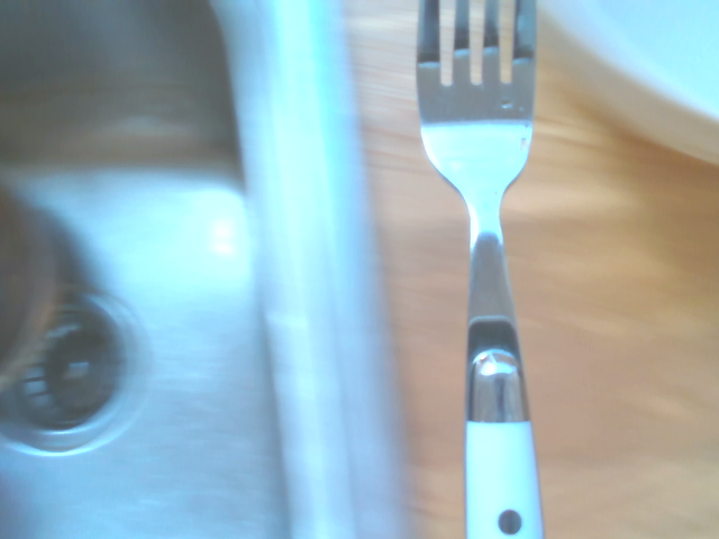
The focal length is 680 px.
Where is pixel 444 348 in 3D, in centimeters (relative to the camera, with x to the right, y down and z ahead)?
(3.4, 3.5, 27.9)

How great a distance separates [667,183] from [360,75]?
139mm

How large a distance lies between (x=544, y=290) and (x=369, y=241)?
0.07 m

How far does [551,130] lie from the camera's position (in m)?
0.29

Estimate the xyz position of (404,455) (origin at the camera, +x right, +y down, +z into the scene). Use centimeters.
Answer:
(1.7, 7.6, 27.1)

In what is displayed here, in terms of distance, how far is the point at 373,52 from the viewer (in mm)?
303

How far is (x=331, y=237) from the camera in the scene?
288 mm

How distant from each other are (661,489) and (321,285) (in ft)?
0.51

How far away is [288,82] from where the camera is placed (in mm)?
300

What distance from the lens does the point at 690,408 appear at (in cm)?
27.2

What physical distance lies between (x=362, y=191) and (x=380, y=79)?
5.2 cm

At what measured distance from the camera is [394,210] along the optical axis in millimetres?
290

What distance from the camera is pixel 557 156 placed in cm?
29.2

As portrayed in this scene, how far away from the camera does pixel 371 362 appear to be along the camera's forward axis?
27.8cm

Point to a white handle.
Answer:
[502, 473]
